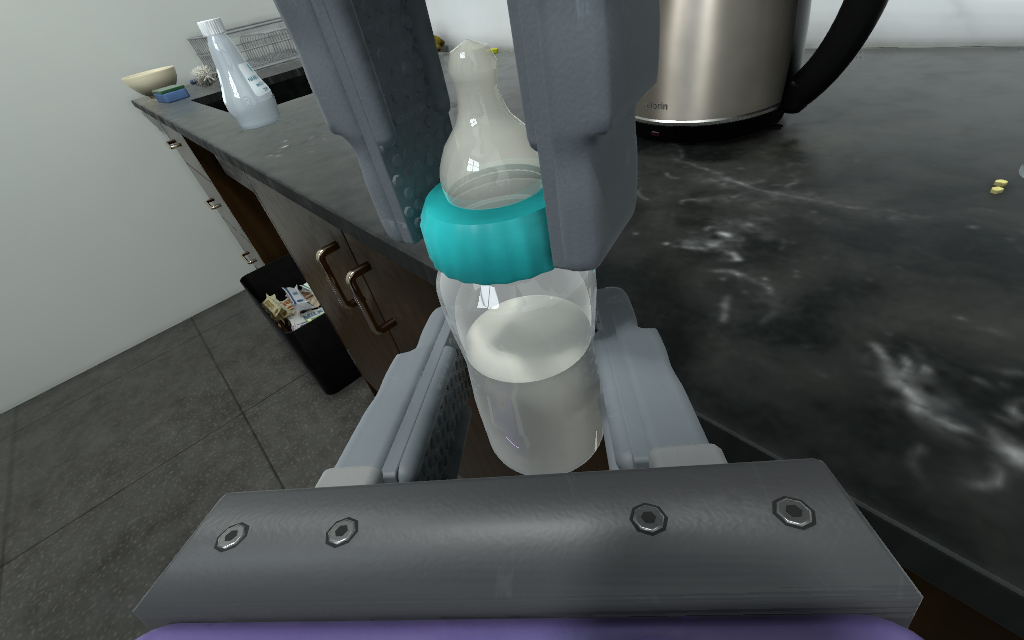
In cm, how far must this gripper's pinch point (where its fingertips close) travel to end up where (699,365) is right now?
9.4

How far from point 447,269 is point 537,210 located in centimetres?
2.6

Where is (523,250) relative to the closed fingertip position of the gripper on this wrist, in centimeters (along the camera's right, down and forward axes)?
(-0.4, -1.9, -5.8)

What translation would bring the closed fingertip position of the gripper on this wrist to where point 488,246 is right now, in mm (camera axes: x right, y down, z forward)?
(-12, -20, -59)

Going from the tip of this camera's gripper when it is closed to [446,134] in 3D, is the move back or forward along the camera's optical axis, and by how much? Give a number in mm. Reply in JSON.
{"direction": "back", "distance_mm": 36}

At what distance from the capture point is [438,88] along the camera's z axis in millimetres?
108

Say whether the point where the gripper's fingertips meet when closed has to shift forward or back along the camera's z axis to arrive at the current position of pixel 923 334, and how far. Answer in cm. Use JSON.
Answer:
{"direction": "forward", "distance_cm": 3.8}

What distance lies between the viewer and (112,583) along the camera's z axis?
3.227 ft

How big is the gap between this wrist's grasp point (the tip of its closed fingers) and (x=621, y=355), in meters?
0.05

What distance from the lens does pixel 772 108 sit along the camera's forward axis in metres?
0.37

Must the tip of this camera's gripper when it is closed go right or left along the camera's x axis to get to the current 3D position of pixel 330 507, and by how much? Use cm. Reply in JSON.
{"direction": "left", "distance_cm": 3.5}

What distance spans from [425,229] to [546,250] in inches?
1.18

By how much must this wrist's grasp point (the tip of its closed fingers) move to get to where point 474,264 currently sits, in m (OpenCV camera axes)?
(-0.015, -0.017, -0.055)

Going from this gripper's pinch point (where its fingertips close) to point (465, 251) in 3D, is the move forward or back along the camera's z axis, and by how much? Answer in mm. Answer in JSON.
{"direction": "back", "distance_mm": 57}

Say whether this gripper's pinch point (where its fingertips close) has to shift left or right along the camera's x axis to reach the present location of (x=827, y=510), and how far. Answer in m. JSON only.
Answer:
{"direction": "right", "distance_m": 0.033}

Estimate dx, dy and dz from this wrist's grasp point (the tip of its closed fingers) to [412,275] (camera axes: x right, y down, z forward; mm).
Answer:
(-111, -51, 296)

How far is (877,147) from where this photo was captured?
1.073ft

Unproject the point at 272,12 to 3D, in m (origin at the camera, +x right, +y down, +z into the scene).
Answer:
(-0.899, -1.155, 1.615)

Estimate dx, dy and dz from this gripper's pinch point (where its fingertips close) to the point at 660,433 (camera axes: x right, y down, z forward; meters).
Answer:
(0.021, 0.017, -0.072)

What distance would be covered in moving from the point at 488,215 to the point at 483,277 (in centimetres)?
1.4
